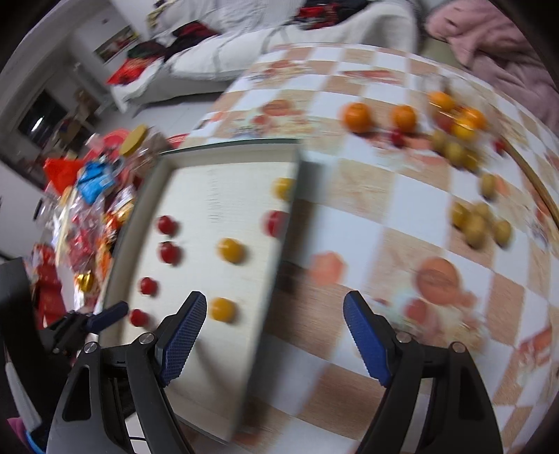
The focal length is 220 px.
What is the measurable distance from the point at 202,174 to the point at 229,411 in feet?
0.906

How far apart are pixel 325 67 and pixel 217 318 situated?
421 millimetres

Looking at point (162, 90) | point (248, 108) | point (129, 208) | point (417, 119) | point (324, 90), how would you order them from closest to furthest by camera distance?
point (417, 119)
point (324, 90)
point (248, 108)
point (129, 208)
point (162, 90)

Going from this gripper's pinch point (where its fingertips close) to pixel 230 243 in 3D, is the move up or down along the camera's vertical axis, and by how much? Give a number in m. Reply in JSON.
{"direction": "up", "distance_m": 0.032}

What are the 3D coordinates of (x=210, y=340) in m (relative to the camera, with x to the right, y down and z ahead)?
(-0.060, 0.097, 0.181)

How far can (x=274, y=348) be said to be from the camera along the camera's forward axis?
16.8 cm

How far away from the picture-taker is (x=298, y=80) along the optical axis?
29.2cm

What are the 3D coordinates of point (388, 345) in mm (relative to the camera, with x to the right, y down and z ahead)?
(44, 42, 67)

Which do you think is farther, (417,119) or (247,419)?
(417,119)

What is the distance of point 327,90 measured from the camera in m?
0.263

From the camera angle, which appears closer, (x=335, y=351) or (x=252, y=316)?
(x=335, y=351)

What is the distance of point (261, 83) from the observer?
0.319 metres

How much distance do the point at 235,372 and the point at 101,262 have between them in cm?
45.6

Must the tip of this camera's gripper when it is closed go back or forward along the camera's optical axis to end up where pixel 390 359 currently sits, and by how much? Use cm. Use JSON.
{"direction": "back", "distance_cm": 6.7}

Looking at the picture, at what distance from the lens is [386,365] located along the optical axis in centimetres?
6.1

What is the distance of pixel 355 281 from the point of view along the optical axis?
16.8 cm

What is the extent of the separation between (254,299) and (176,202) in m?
0.166

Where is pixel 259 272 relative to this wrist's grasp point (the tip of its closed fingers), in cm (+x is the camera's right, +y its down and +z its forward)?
(-1.4, -0.6, 6.3)

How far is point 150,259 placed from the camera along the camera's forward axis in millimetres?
238

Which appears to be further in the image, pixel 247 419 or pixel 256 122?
pixel 256 122

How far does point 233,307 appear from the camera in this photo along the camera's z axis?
0.182 meters

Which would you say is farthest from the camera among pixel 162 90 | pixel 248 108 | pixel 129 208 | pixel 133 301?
pixel 162 90

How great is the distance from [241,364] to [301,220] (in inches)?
5.70

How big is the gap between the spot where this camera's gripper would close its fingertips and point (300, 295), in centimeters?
5.5

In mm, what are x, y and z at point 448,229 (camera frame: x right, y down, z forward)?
(164, -8, 154)

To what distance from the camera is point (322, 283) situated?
176 millimetres

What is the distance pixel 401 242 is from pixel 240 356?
174mm
